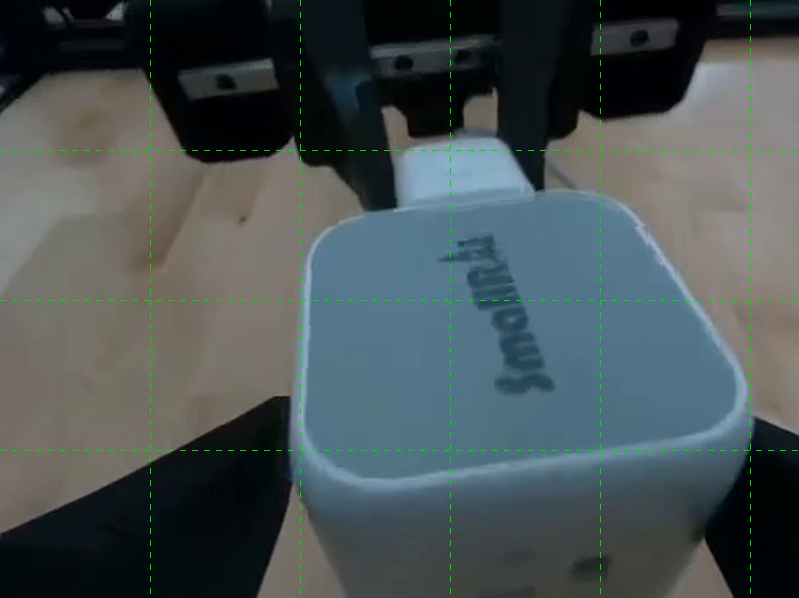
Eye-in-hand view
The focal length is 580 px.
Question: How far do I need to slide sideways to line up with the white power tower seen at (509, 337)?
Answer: Just about 0.1 cm to the right.

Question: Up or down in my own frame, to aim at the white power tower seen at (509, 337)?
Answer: The answer is up.

